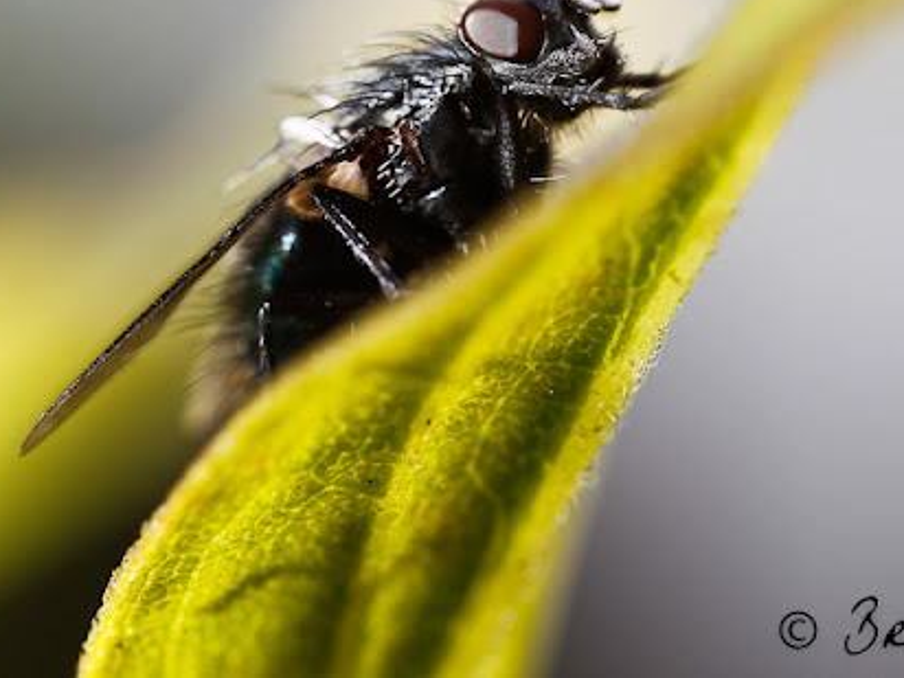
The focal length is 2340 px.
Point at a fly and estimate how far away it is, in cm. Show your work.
Location: (389, 185)
Edges: (20, 453), (617, 1)
Size in the image = √((617 − 20)² + (453 − 1)²) = 749 px
Real size ≈ 1.0 cm
Depth = focal length × real size ÷ size in the image = 2340 × 1.0 ÷ 749 = 3.1 cm
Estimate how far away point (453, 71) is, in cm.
3.1
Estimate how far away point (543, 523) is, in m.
0.024
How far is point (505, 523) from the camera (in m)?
0.024
